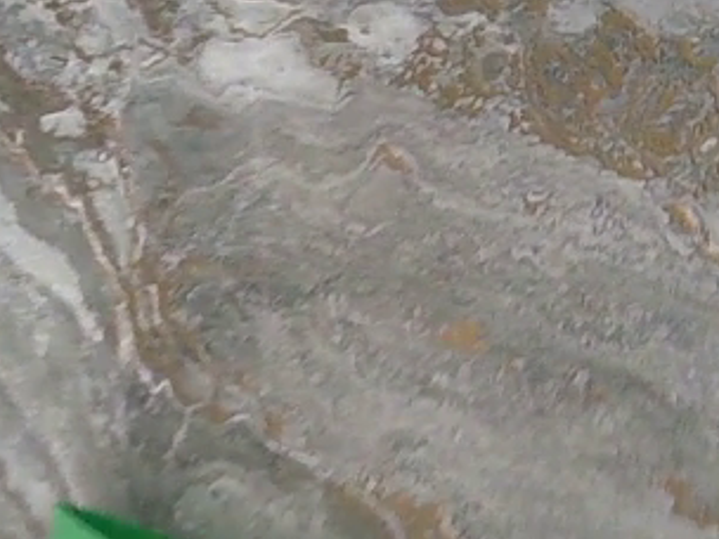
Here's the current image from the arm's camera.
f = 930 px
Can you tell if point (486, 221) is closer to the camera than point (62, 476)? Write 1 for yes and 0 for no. 1
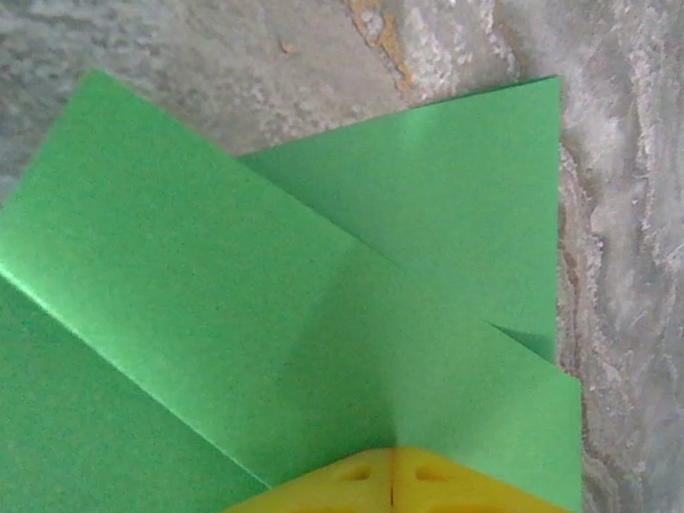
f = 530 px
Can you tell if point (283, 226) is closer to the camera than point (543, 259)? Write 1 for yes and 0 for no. 1
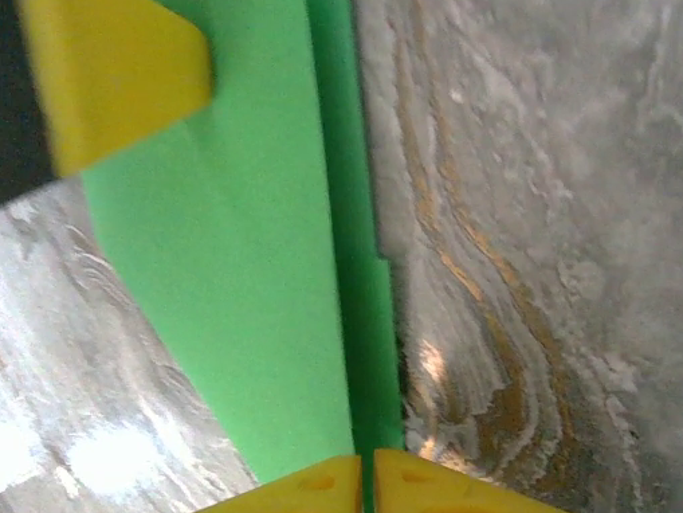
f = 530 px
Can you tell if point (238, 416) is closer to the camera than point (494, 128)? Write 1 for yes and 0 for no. 0
